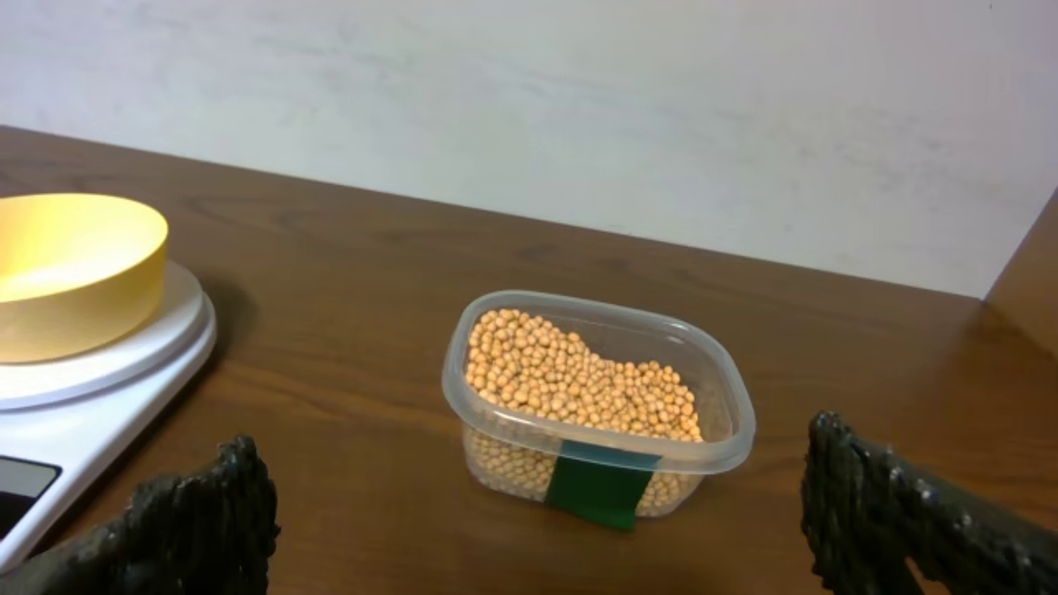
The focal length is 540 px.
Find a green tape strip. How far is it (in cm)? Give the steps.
Pixel: (595, 486)
Edges: (554, 465), (642, 495)
Span in the image = √((642 - 554)² + (495 - 465)²) = 93 px
True span ≈ 4.7 cm
Depth = focal length × true span / span in the image = 540 × 4.7 / 93 = 27.3 cm
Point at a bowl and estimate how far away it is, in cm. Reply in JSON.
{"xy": [66, 271], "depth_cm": 31.9}
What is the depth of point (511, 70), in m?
0.545
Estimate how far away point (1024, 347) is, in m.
0.540
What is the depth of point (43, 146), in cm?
57.9
